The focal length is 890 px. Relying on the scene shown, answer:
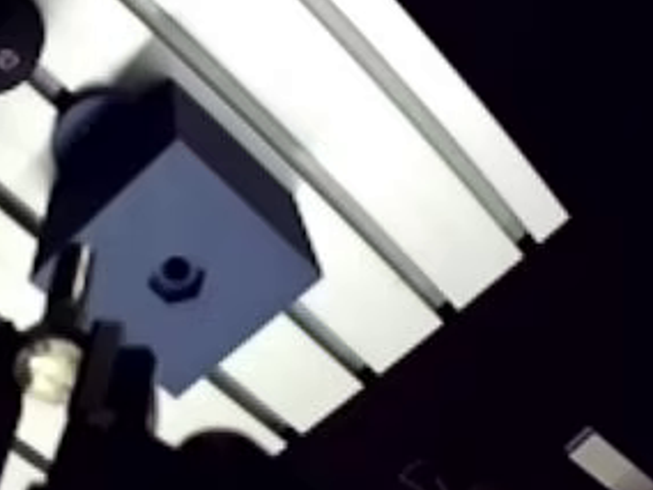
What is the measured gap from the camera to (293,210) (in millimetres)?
353

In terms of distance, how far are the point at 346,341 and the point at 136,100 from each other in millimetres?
153

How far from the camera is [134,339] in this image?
1.027ft

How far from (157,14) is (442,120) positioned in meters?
0.127

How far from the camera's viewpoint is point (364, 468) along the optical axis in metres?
1.750

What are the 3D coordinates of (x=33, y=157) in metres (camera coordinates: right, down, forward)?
(-0.120, -0.036, 0.348)

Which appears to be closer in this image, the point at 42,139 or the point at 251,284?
the point at 251,284

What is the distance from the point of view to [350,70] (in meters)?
0.356

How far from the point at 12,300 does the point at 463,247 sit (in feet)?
0.674

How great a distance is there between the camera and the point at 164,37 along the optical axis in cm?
34.0

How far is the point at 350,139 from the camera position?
37.0cm

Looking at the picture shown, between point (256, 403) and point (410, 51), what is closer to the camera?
point (410, 51)

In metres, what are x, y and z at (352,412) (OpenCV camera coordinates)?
(0.053, 0.322, 1.680)

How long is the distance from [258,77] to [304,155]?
4.3 centimetres

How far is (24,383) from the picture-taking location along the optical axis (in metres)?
0.166

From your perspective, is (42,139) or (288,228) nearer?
(288,228)

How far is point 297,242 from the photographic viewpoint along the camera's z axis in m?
0.317

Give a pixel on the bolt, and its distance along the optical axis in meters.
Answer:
(58, 330), 0.171 meters
